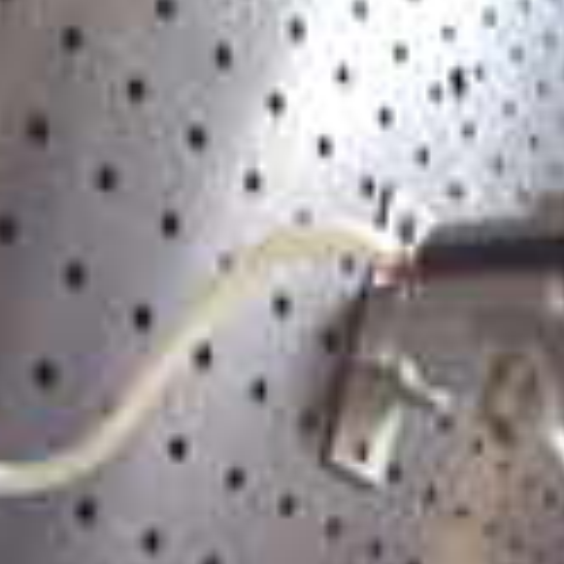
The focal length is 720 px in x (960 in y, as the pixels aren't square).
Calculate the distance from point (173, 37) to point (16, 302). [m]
0.084
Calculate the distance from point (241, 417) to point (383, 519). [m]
0.079
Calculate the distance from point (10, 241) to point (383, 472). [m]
0.161
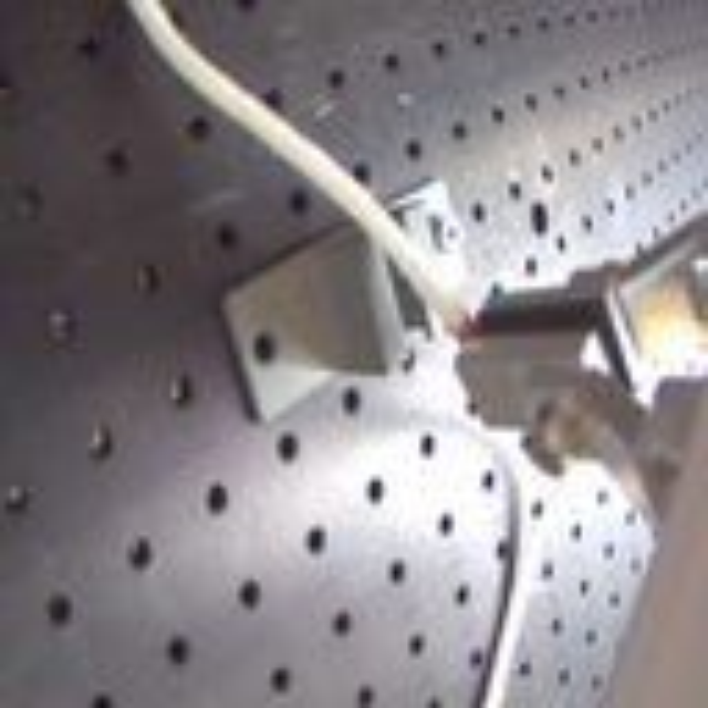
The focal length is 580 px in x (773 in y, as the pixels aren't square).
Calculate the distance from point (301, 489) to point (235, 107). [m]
0.086
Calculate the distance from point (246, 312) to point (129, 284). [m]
0.033
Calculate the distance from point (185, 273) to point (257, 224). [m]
0.024
